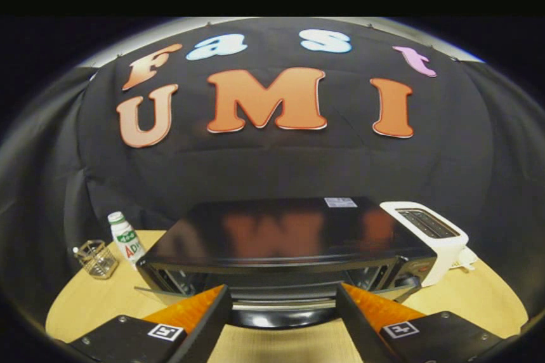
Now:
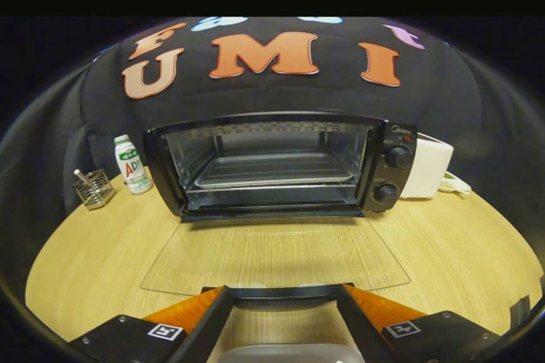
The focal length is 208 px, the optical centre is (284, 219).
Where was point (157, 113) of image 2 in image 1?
[156, 169]
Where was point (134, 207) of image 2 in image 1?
[138, 284]
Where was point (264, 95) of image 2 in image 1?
[269, 158]
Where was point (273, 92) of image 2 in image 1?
[278, 154]
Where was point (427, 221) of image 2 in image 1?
hidden
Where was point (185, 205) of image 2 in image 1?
hidden
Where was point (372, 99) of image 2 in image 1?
[382, 157]
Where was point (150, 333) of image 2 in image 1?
on the gripper
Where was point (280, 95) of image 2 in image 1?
[285, 158]
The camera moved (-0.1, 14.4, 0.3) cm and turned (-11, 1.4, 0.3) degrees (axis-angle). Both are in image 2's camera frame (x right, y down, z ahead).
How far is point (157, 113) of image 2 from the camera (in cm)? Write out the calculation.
Same point in image 1: (156, 169)
Lens distortion: too large to triangulate
Depth ≈ 62.3 cm
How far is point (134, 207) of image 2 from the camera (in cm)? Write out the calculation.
Same point in image 1: (138, 284)
Lens distortion: too large to triangulate
Depth ≈ 41.7 cm
